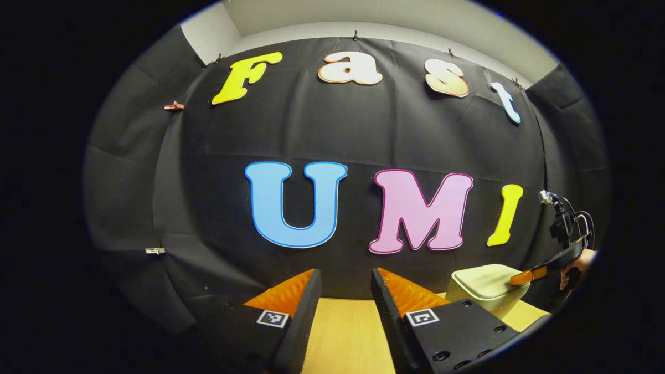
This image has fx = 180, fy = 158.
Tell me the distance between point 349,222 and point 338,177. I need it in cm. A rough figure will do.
16
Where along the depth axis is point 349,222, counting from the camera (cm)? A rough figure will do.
53
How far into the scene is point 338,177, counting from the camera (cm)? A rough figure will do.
53
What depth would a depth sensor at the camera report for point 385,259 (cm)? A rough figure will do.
53
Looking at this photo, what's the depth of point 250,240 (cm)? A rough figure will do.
56
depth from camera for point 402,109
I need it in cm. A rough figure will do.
52
